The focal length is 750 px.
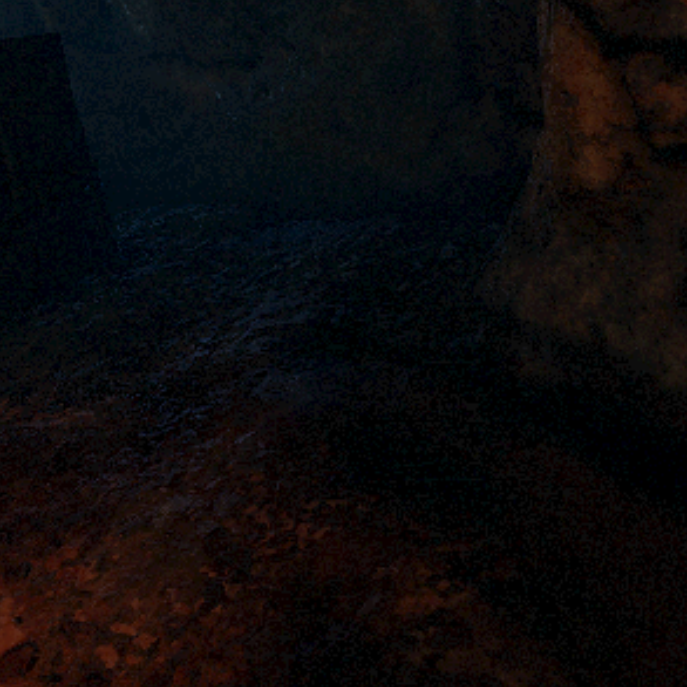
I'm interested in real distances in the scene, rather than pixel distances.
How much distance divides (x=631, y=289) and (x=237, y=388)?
1700 millimetres

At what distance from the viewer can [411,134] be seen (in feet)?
17.8

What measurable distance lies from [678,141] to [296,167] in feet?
12.5

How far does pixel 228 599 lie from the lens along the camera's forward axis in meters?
2.23

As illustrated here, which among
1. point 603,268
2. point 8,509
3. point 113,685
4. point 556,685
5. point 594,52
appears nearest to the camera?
point 556,685

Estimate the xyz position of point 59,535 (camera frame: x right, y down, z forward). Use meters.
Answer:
(-0.98, 0.64, 2.68)

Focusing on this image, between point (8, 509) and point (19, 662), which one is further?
point (8, 509)

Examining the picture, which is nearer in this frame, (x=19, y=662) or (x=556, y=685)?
(x=556, y=685)

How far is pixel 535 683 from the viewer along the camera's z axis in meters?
1.84

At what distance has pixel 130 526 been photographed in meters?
2.63

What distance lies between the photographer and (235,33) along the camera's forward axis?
6.20 m

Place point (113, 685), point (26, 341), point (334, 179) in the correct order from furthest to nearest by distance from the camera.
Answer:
point (334, 179) > point (26, 341) > point (113, 685)

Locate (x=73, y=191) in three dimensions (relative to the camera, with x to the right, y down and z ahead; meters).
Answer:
(-1.86, -1.07, 5.00)

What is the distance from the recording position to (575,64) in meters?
2.77

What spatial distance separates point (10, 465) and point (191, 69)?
487 centimetres

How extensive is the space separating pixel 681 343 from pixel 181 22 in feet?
18.0

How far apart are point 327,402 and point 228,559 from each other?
2.98ft

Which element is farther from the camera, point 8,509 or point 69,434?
point 69,434

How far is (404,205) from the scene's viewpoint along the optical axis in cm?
551

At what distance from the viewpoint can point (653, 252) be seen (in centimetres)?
291

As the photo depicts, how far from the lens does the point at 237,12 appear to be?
5.99 metres

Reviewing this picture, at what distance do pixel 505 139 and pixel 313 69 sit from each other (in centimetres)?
170

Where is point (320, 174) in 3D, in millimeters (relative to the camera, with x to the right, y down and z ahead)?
(-195, -1377, 5859)
